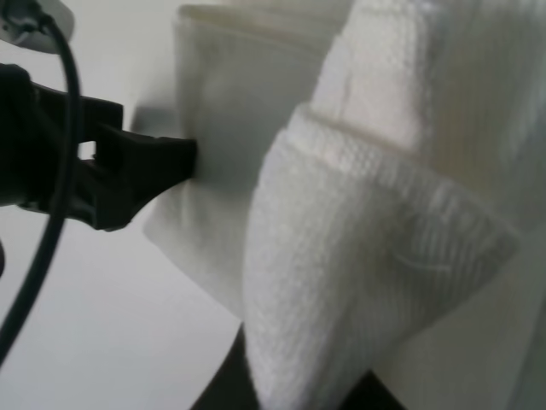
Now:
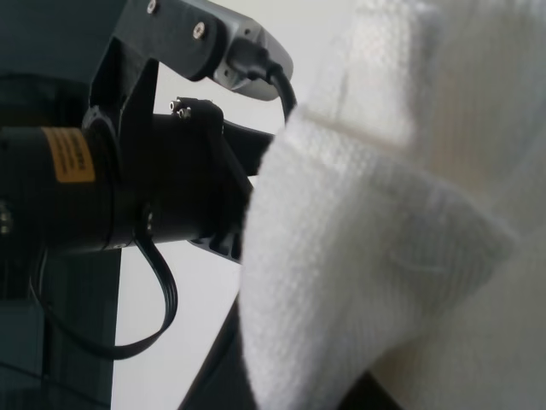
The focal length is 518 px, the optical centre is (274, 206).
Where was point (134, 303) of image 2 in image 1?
out of view
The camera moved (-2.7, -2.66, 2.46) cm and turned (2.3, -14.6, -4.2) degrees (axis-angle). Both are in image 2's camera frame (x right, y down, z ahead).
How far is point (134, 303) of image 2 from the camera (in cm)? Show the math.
In image 1: out of view, so can't triangulate
Estimated depth ≈ 76.6 cm
